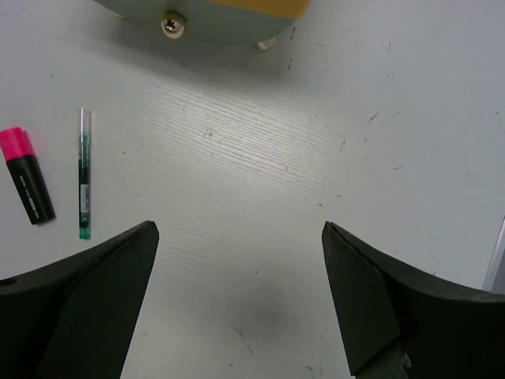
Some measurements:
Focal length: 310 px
| the green pen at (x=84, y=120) depth along approach from the fingertips | 0.193 m |
| the green pen lateral side vs the fingertips | left |
| approach-axis distance from the fingertips to the pink highlighter | 0.148 m |
| the pink highlighter sideways correction | 0.240 m to the left |
